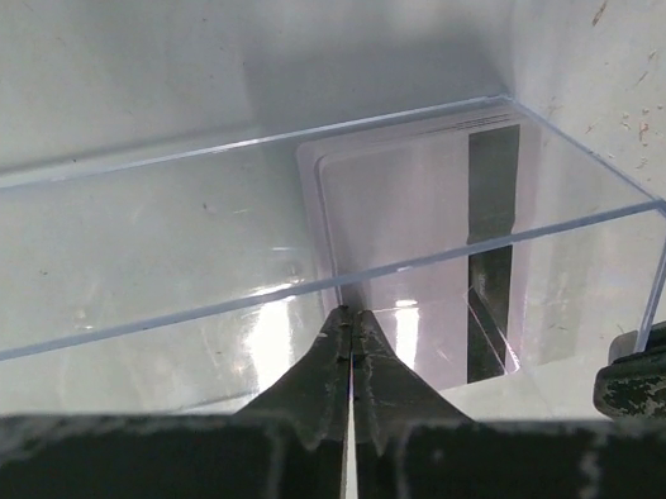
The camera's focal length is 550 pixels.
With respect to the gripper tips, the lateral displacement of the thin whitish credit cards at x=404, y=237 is 13 millimetres to the right.
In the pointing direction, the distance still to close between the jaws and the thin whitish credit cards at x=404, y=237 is 12 millimetres.
